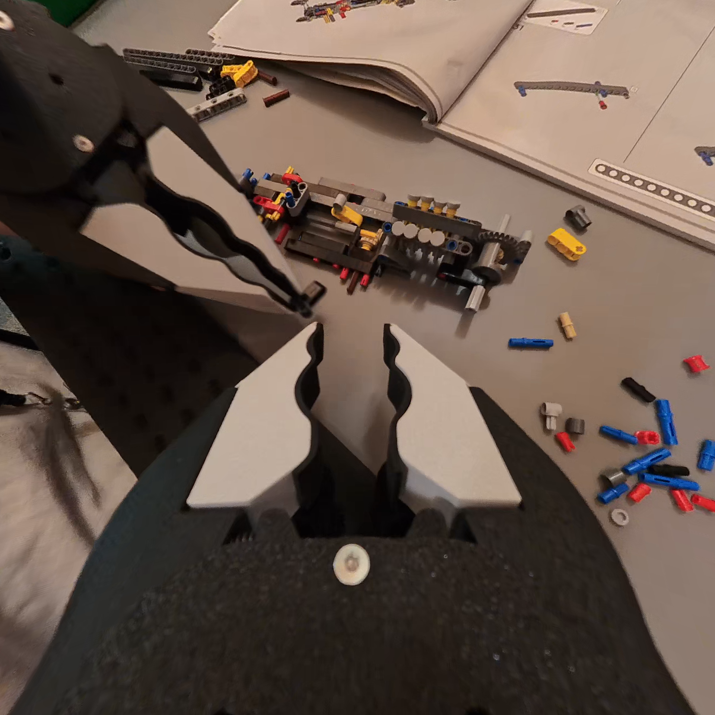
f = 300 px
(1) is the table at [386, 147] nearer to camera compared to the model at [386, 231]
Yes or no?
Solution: no
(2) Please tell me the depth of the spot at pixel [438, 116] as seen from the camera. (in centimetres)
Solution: 22.4 cm
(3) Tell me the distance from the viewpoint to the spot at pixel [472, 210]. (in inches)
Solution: 8.5 in
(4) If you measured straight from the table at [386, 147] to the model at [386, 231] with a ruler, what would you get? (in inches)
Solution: 4.1 in
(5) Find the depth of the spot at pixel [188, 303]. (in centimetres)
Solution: 21.4 cm
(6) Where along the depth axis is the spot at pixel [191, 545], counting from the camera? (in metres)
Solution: 0.056 m
